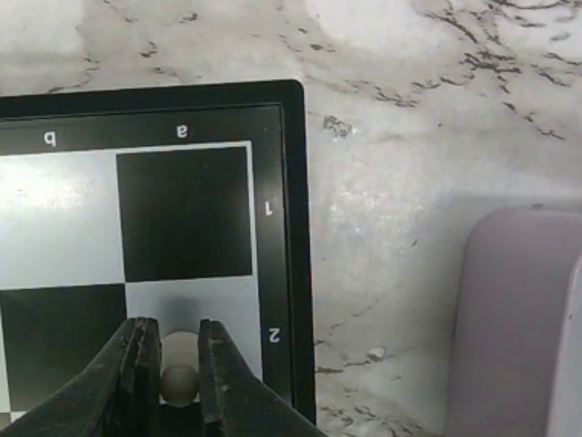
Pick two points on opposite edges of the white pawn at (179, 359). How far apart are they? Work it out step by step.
Physical size ~ 1.8 cm
Opposite edges: (179, 332), (179, 407)
Size in pixels = 407 - 332 = 75 px
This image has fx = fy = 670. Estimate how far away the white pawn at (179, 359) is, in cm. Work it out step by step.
Depth = focal length * physical size / size in pixels = 670 * 1.8 / 75 = 16.1 cm
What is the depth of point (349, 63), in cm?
17.4
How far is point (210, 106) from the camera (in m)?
0.160
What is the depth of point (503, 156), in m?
0.177
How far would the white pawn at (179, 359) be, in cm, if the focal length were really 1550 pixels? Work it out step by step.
Depth = focal length * physical size / size in pixels = 1550 * 1.8 / 75 = 37.2 cm
